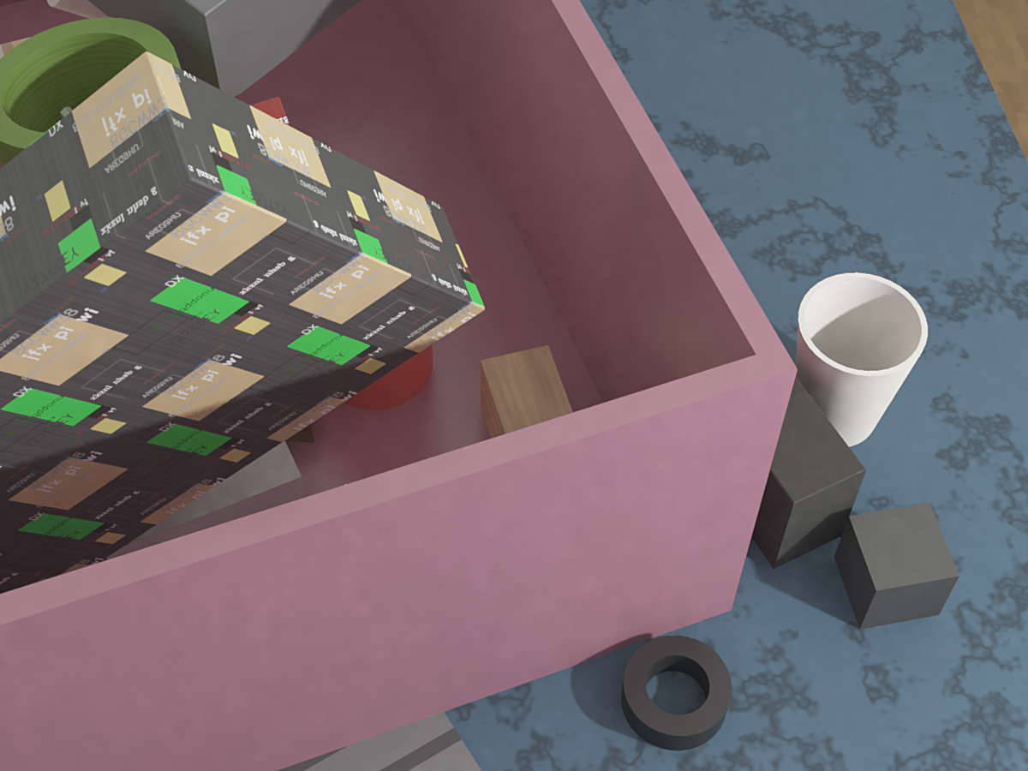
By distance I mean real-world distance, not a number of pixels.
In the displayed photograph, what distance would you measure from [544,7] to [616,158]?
0.311 ft

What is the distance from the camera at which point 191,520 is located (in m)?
0.839

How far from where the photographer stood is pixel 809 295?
0.852 m

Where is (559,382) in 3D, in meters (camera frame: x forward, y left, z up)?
(0.861, -0.025, 0.002)

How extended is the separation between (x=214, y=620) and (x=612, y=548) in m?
0.187

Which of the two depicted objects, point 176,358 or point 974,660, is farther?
point 974,660

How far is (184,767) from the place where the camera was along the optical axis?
744 millimetres

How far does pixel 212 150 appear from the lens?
0.583m

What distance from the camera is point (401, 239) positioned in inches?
27.08

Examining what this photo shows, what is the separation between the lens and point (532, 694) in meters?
0.812

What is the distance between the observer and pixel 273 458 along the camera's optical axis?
0.860 meters

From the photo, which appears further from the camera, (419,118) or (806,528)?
(419,118)

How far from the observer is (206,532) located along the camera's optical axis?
61.1 cm

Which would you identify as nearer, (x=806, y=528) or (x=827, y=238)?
(x=806, y=528)

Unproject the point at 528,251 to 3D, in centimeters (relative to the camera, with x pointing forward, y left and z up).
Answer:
(97.1, -0.9, 8.1)

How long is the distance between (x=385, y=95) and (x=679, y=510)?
436 mm

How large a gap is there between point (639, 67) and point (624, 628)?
0.426 m
